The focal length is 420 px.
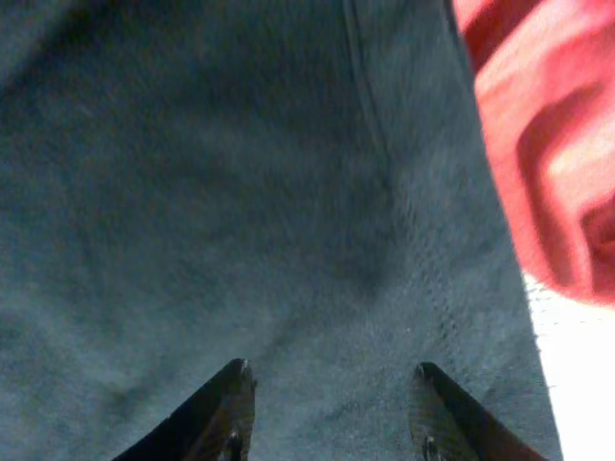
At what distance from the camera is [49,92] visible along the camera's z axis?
0.141 m

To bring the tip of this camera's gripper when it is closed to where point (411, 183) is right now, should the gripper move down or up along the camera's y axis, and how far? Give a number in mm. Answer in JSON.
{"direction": "up", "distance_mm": 48}

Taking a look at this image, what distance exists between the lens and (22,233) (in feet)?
0.516

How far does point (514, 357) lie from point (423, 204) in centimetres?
5.5

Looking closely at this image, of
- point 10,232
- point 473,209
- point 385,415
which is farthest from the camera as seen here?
point 10,232

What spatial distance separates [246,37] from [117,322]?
10.8 cm

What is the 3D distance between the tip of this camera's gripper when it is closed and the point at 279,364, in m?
0.050

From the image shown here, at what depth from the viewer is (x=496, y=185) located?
10.9 centimetres

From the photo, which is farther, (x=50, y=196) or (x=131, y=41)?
(x=50, y=196)

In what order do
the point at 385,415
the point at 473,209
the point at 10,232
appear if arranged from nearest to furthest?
1. the point at 473,209
2. the point at 385,415
3. the point at 10,232

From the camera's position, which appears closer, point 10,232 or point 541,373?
point 541,373

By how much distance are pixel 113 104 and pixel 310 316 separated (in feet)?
0.307

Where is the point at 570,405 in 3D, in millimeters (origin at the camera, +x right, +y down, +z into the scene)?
(81, 54, 122)

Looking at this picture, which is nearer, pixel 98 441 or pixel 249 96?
pixel 249 96

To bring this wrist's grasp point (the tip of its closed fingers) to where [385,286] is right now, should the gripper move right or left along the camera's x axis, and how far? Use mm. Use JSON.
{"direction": "right", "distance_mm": 19}

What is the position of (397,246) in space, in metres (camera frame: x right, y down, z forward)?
(0.027, 0.005, 0.123)

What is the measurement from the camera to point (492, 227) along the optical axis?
4.47 inches

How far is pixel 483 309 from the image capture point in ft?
0.397

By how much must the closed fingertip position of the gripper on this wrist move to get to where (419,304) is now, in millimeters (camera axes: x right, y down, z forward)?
(29, -12, 30)

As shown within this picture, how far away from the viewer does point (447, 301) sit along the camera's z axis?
0.402 ft

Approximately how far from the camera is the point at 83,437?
0.168 meters

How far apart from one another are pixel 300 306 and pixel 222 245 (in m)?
0.033

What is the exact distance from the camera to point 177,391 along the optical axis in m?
0.154

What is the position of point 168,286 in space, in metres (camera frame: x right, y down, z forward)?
(-0.048, 0.019, 0.147)

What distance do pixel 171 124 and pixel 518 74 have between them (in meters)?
0.102

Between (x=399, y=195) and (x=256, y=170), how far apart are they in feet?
0.145

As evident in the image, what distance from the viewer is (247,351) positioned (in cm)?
14.4
